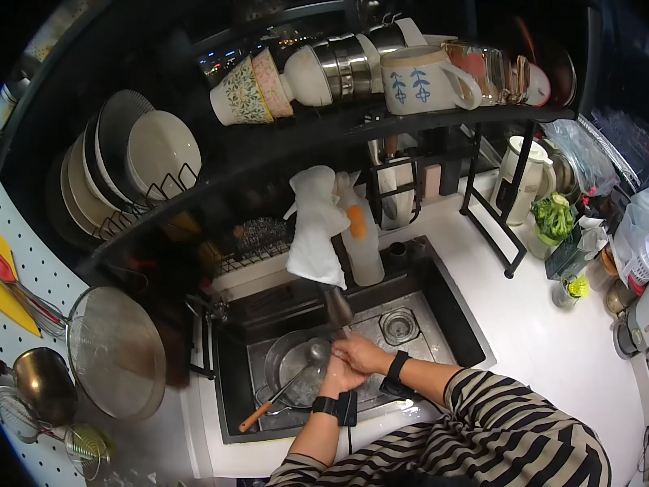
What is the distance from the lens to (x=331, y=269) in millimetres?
340

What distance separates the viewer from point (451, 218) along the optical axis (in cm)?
76.0

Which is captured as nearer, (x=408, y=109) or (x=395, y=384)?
(x=408, y=109)

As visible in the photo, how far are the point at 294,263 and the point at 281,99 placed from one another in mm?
234

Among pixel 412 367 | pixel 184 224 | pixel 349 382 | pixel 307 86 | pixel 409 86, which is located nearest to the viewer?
pixel 409 86

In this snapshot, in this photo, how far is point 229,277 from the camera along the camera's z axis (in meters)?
0.809

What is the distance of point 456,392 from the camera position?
281 mm

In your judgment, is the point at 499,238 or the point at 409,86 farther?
the point at 499,238

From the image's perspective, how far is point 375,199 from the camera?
57.9cm

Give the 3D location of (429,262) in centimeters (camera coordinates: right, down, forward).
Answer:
(31.2, 5.5, 69.9)

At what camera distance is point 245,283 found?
2.659ft

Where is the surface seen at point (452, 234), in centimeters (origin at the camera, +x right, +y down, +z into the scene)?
(41.1, -3.4, 73.0)

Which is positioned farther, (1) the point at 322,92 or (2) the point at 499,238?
(2) the point at 499,238

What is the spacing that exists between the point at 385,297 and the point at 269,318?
20.33 inches

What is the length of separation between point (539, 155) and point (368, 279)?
626 millimetres

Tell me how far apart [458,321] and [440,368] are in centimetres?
30.5

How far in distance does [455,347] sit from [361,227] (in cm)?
48.4

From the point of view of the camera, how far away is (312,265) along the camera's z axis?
1.110ft

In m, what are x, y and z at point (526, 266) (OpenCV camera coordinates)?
(0.620, 0.061, 0.581)

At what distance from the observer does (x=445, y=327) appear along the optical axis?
68.1cm

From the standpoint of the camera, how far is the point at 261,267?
0.827 m

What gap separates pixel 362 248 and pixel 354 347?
0.692 ft

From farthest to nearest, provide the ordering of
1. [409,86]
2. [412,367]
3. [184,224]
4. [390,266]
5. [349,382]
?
1. [390,266]
2. [184,224]
3. [349,382]
4. [412,367]
5. [409,86]
